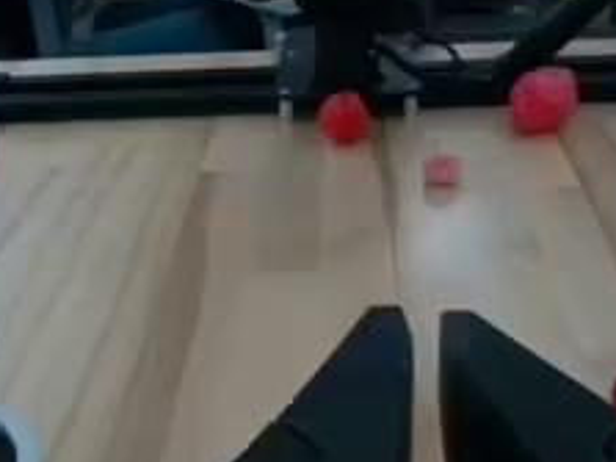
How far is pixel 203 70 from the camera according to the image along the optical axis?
0.866 meters

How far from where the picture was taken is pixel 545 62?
78.1cm

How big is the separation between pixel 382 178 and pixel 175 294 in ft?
0.657

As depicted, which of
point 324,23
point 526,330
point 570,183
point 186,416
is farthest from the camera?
point 324,23

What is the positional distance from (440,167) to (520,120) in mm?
109

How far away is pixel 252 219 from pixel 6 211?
0.181m

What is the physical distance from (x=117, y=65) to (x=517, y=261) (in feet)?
1.722

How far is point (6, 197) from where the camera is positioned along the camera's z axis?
0.668 metres

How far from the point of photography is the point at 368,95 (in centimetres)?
76.9

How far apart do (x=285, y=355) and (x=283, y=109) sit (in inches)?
14.19

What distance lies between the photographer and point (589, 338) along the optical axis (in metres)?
0.469

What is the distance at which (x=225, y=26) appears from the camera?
193.5 cm

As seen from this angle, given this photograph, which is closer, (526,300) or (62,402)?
(62,402)

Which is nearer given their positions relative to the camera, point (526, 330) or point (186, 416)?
point (186, 416)

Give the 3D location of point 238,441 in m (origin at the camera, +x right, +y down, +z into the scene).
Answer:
(-0.031, 0.096, 0.414)

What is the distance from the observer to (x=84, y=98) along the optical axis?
83.2cm

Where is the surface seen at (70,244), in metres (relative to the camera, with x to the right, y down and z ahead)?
(-0.155, 0.009, 0.594)

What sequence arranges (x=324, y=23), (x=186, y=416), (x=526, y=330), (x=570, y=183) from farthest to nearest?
1. (x=324, y=23)
2. (x=570, y=183)
3. (x=526, y=330)
4. (x=186, y=416)

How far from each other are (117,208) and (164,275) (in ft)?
0.347

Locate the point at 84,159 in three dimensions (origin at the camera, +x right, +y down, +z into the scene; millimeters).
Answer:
(-179, -58, 727)

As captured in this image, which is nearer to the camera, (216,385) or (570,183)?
(216,385)

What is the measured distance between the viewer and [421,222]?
23.40 inches

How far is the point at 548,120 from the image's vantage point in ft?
2.326
